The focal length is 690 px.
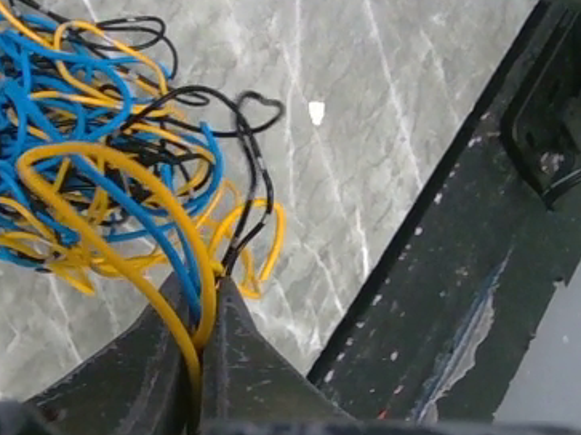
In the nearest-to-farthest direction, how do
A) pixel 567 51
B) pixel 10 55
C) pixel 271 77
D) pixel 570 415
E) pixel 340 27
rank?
pixel 10 55, pixel 271 77, pixel 340 27, pixel 567 51, pixel 570 415

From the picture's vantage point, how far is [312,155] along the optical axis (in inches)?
11.45

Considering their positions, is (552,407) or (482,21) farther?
(552,407)

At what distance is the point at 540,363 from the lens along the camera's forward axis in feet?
1.326

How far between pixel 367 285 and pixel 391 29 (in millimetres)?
117

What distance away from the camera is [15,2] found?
0.205m

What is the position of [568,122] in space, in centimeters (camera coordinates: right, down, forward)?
(15.4, -5.3, 39.7)

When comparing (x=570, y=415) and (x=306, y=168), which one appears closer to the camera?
(x=306, y=168)

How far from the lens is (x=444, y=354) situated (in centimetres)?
35.0

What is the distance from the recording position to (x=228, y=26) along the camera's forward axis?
259 millimetres

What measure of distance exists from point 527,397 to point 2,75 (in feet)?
1.098

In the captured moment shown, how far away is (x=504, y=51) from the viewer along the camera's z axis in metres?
0.375

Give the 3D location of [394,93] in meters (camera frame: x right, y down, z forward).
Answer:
(0.047, -0.057, 0.321)

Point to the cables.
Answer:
(61, 163)

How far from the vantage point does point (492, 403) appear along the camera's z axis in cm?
37.4

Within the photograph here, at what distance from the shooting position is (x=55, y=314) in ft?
0.728

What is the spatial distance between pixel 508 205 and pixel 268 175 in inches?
6.41

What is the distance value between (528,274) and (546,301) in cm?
2.6
